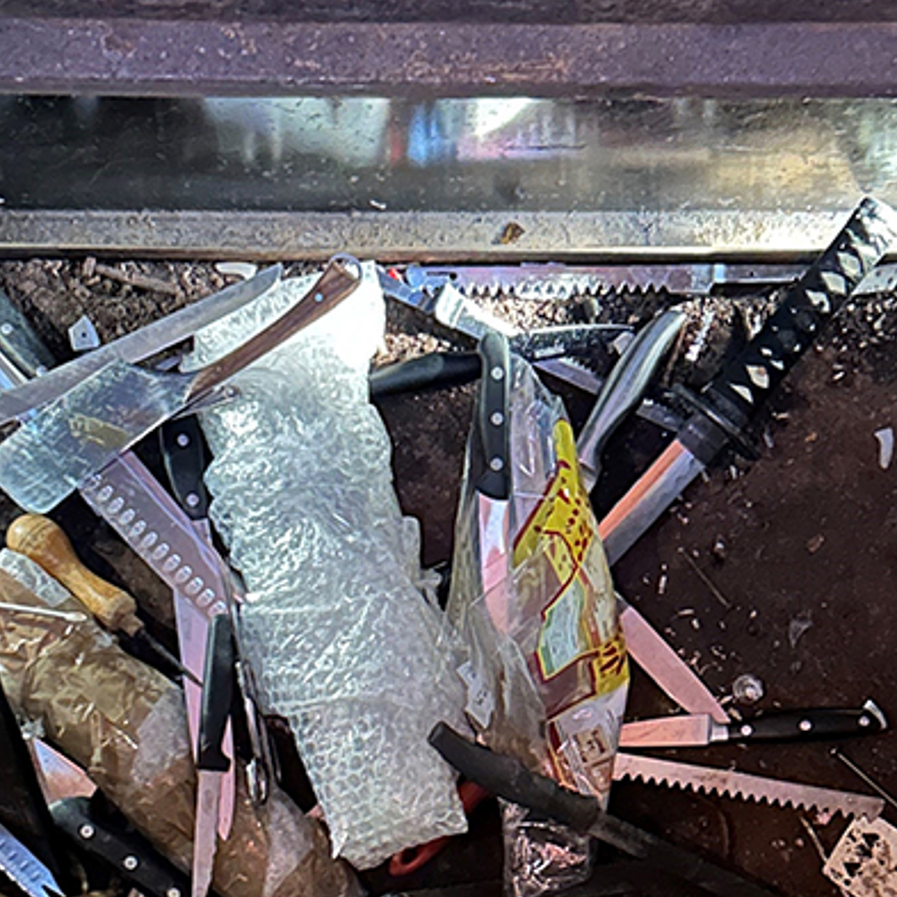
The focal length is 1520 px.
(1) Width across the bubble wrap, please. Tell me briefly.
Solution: Something like 5.0 in.
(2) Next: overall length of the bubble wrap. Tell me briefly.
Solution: 16.0 in, roughly.
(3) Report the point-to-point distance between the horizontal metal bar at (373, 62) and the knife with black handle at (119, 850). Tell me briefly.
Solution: About 23.0 in.
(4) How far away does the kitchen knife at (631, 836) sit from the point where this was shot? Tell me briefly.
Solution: Depth: 42.1 in.
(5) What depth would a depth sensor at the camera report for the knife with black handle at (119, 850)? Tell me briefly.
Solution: It's roughly 41.5 in from the lens.
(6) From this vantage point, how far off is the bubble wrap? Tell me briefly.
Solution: Roughly 42.0 in.
